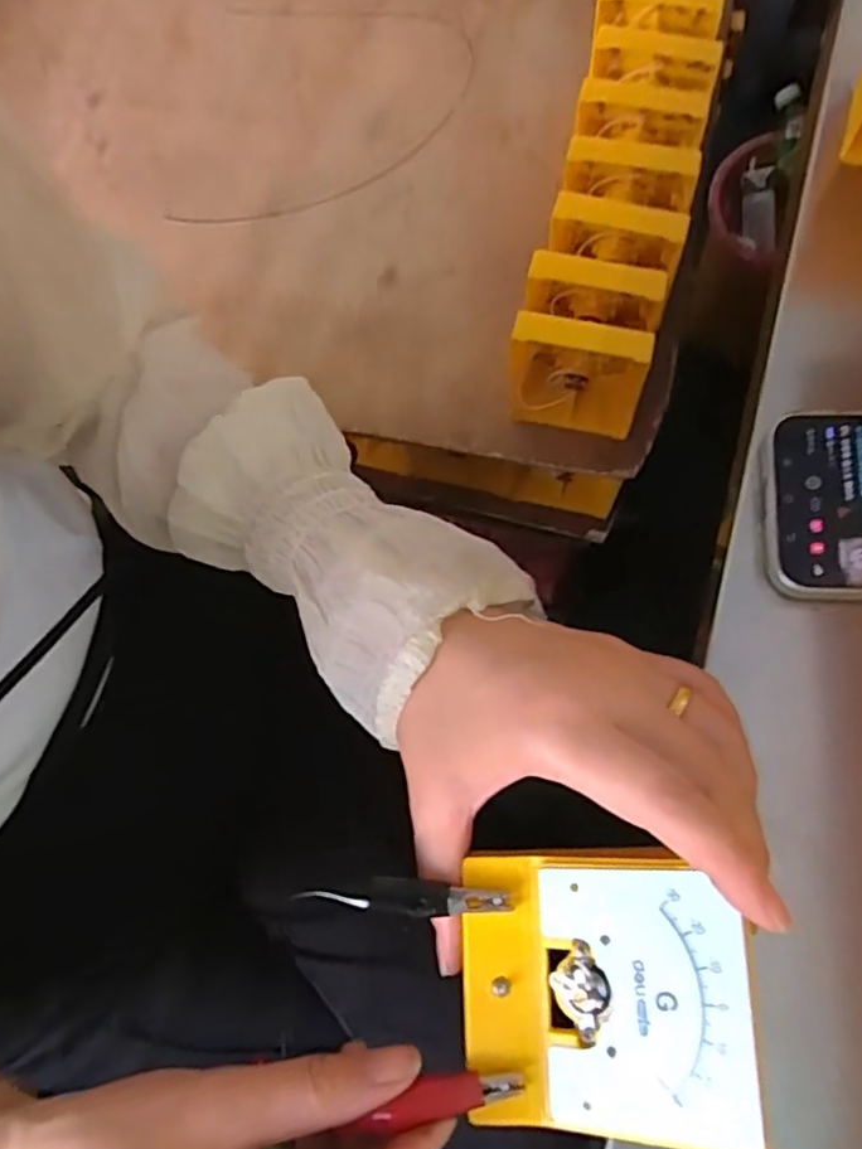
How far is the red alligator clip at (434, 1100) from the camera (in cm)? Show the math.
Edge pixels: (346, 1127), (519, 1077)
Real size ≈ 5.6 cm
Size in pixels = √((519 - 346)² + (1127 - 1077)²) = 180 px
Focal length ≈ 740 px
Depth = focal length × real size / size in pixels = 740 × 5.6 / 180 = 23.0 cm
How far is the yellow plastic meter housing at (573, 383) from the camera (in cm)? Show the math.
Edge pixels: (508, 362), (644, 387)
Real size ≈ 8.6 cm
Size in pixels = √((644 - 508)² + (387 - 362)²) = 138 px
Depth = focal length × real size / size in pixels = 740 × 8.6 / 138 = 46.1 cm
